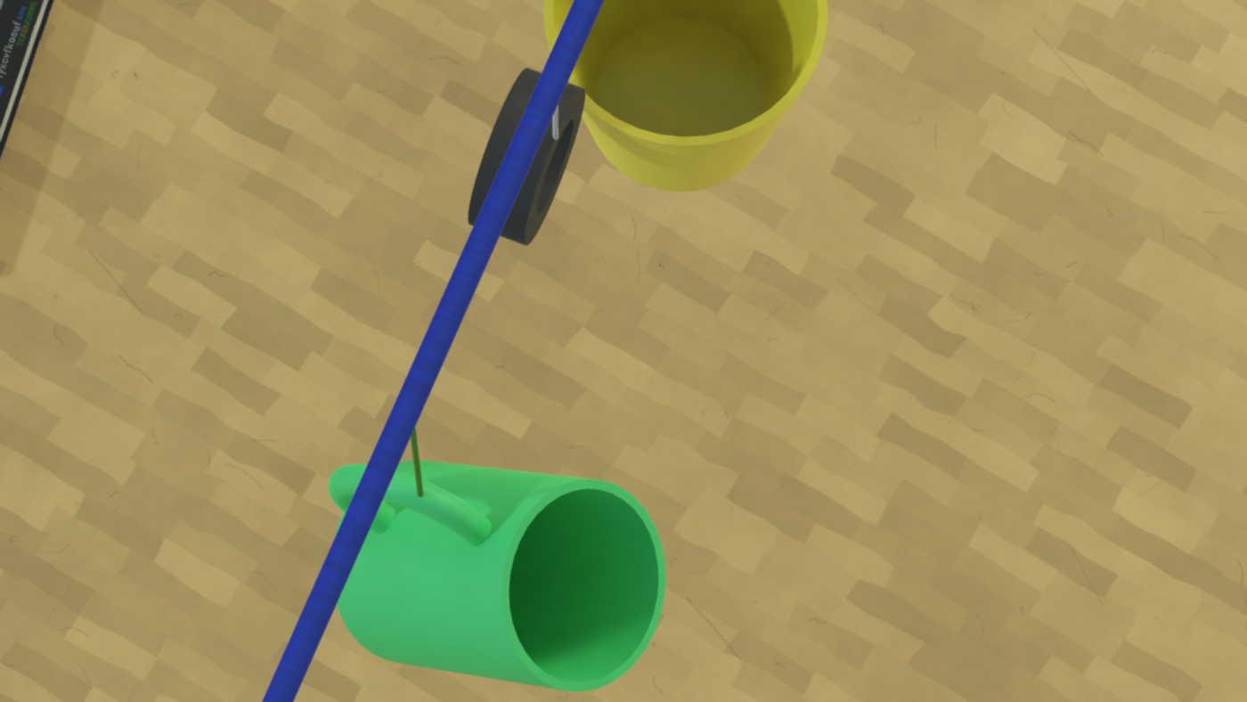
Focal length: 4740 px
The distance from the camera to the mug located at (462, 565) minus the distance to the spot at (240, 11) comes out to -0.4 meters.
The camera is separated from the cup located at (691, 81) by 1.6 meters.
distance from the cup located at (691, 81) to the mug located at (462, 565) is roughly 0.2 meters
